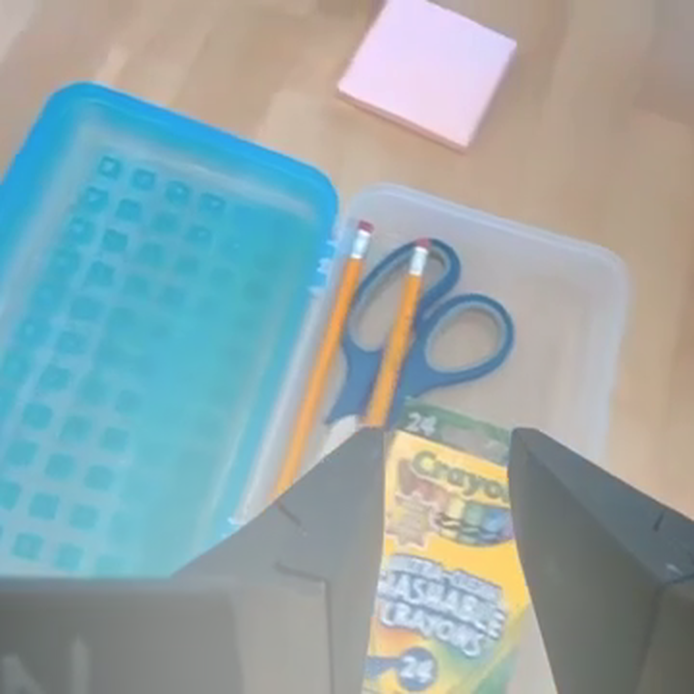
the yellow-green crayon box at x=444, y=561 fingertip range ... 14.8 centimeters.
